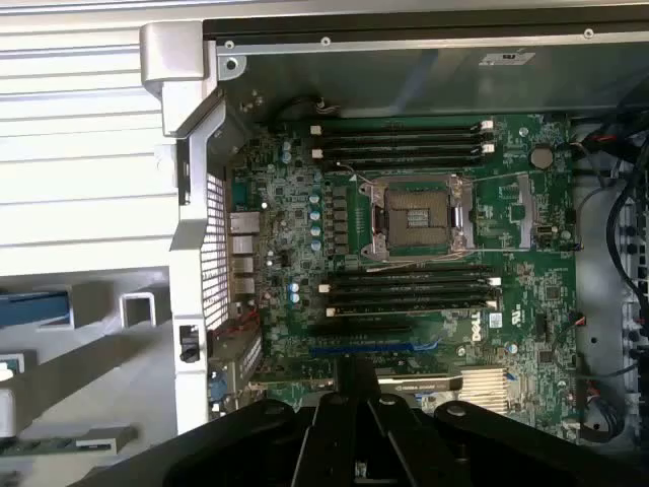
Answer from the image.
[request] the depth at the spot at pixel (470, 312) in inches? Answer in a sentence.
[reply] That's 14.2 inches.
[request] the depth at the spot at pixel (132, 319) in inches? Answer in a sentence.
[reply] That's 13.5 inches.
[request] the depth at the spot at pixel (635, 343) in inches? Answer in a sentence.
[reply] That's 13.9 inches.
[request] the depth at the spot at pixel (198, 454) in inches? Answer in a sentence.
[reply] That's 3.2 inches.
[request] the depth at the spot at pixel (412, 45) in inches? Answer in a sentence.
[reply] That's 8.1 inches.
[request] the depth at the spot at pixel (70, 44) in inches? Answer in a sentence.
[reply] That's 14.6 inches.
